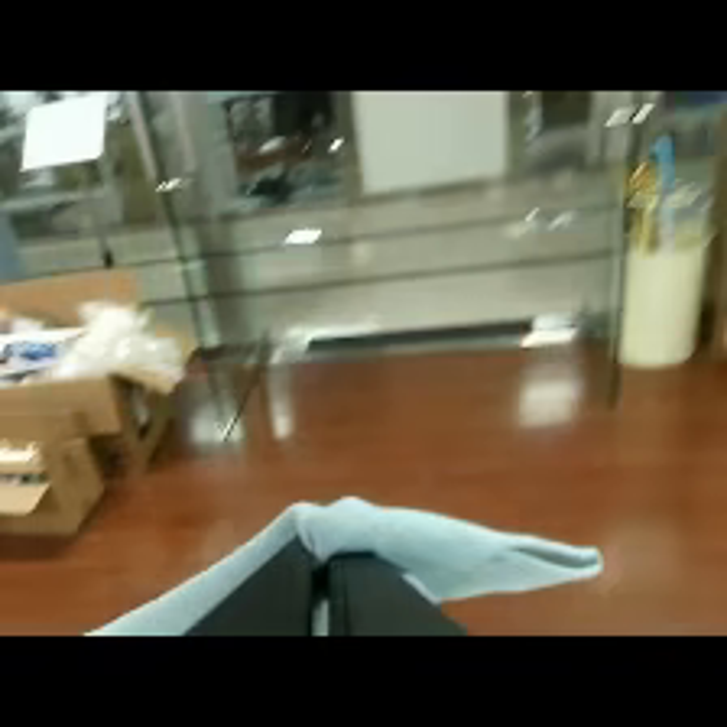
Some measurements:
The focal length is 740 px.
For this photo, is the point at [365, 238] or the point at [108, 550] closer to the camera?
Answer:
the point at [108, 550]
